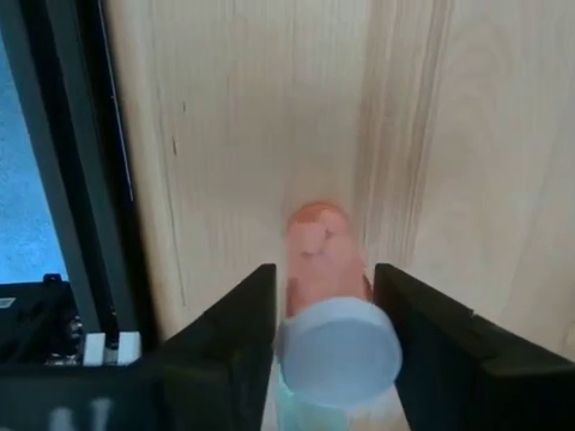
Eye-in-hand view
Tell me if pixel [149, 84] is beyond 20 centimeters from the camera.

no

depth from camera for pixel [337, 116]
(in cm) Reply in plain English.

In this image, the depth of pixel [337, 116] is roughly 12.1 centimeters.

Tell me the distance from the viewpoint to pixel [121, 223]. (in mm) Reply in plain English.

From the lens, pixel [121, 223] is about 129 millimeters away.

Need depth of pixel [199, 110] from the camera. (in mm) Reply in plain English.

From the lens, pixel [199, 110] is about 118 millimeters away.

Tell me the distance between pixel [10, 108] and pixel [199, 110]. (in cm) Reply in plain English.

Taking depth into account, pixel [10, 108] and pixel [199, 110] are 97.1 centimeters apart.

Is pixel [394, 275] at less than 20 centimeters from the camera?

yes

